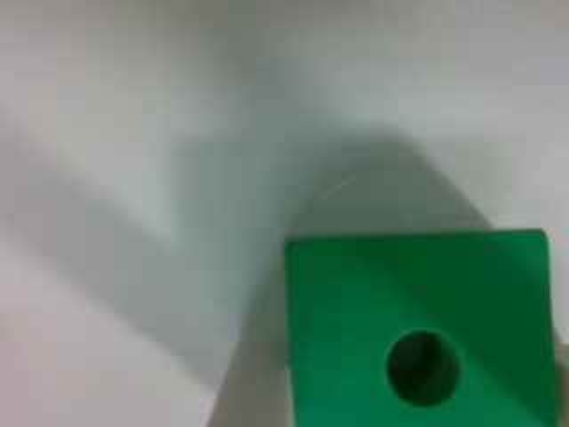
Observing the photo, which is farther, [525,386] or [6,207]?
[6,207]

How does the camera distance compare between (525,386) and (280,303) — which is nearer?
(525,386)

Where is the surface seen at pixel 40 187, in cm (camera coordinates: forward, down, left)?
(15.1, -0.7, 6.7)

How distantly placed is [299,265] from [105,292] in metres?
0.062

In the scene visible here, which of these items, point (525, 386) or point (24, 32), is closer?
point (525, 386)

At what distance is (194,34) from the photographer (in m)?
0.152

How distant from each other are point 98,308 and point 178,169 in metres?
0.044

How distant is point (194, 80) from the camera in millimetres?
152

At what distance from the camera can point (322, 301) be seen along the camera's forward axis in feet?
0.396

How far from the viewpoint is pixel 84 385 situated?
151 millimetres

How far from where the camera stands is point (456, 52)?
0.500 feet

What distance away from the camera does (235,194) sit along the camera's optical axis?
15.2cm

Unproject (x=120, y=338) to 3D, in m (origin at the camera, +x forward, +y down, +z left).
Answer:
(0.151, 0.035, 0.046)

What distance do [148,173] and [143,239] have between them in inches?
0.72

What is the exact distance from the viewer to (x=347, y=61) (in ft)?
0.499

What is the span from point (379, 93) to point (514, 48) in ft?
0.129

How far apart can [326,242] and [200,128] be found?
0.054 m

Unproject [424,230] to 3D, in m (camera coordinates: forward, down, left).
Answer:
(0.152, 0.005, -0.039)

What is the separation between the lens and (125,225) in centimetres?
15.1

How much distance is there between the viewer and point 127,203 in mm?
151
